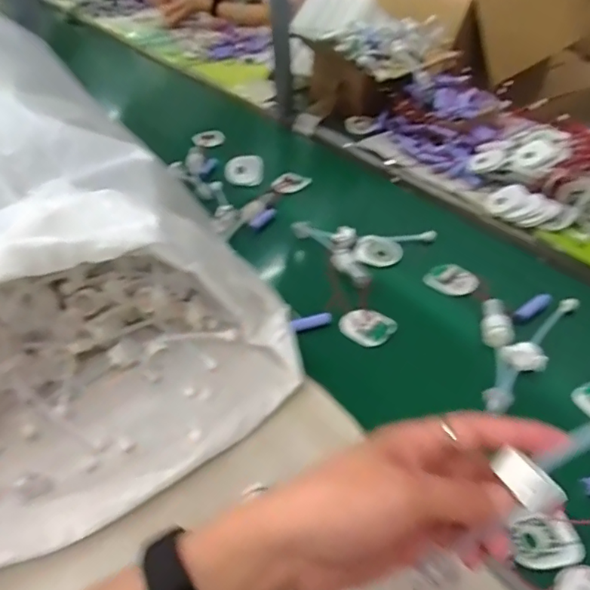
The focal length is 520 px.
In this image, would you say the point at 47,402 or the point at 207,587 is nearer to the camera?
the point at 207,587

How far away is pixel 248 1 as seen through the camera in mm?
1709

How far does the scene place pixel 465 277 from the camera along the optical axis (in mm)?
699

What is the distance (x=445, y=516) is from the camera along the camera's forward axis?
256 millimetres

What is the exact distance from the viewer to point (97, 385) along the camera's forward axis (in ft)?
1.871

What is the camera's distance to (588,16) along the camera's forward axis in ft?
5.897

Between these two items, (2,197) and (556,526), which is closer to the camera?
(556,526)

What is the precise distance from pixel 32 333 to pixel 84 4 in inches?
77.85

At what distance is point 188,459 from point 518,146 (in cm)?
73.2

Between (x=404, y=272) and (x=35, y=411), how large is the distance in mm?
479

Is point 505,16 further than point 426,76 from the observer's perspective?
Yes

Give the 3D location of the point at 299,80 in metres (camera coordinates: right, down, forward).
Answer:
(0.010, -0.503, 1.230)

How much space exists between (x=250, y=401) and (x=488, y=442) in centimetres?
28.7

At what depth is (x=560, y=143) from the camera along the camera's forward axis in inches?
33.00

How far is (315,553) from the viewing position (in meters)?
0.253

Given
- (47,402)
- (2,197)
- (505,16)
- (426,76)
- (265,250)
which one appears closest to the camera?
(2,197)

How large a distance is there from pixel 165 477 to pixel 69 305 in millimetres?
235

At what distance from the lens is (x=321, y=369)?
63.6 centimetres

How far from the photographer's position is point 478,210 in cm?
82.4

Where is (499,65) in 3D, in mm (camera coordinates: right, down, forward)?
(736, -826, 1886)

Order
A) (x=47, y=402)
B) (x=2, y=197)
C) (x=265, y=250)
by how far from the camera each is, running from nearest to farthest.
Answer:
(x=2, y=197) < (x=47, y=402) < (x=265, y=250)

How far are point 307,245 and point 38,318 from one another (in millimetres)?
414

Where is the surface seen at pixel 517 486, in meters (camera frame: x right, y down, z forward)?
(0.114, 0.098, 0.268)
